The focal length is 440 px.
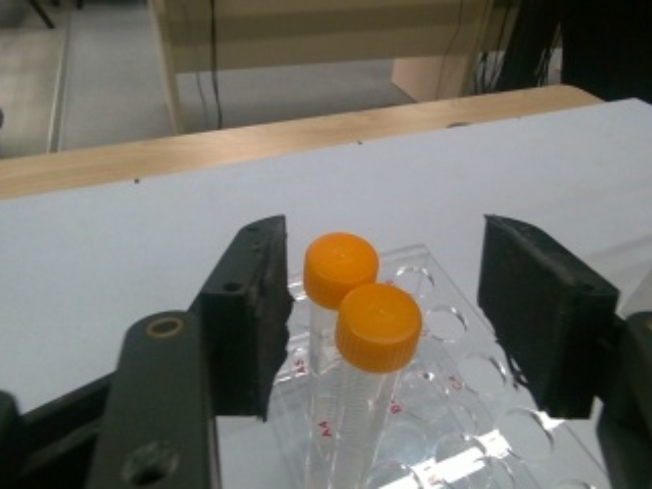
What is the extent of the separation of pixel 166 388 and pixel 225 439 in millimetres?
163

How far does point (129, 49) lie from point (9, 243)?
8.855ft

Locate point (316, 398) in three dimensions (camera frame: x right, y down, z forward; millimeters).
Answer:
(-3, 50, 143)

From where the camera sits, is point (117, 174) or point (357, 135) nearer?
point (117, 174)

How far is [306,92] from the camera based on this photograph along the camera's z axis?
2187 millimetres

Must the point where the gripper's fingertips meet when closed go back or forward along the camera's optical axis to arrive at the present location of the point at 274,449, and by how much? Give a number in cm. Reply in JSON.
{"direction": "forward", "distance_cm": 9.0}

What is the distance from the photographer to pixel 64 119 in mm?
1883

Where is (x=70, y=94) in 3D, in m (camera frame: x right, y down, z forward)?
(-1.179, -0.692, 2.069)

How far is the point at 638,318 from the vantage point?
68mm

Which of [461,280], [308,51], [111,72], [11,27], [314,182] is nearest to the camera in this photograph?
[461,280]

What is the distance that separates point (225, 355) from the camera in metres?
0.079

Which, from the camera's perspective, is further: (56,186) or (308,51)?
(308,51)

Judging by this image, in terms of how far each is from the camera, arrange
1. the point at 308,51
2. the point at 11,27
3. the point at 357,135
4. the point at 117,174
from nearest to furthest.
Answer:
1. the point at 117,174
2. the point at 357,135
3. the point at 308,51
4. the point at 11,27

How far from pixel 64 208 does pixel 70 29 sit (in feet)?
10.323

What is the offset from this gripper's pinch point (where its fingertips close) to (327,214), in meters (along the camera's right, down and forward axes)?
(-0.012, -0.024, 0.225)

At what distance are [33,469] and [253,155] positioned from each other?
391 mm

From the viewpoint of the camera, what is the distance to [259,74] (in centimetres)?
233.7

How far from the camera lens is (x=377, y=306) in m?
0.110

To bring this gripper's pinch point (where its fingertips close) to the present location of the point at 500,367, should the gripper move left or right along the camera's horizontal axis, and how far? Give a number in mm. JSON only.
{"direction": "right", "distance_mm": 50}

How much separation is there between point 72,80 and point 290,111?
1.111m

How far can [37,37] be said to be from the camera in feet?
8.639

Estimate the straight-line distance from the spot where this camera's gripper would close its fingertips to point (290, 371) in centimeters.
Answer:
13.6

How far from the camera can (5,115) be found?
6.163ft

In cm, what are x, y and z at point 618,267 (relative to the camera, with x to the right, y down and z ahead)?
(20.7, 1.7, 30.5)

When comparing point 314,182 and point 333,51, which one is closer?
point 314,182

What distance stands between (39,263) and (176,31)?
129.3 cm

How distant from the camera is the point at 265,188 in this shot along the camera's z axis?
0.358 m
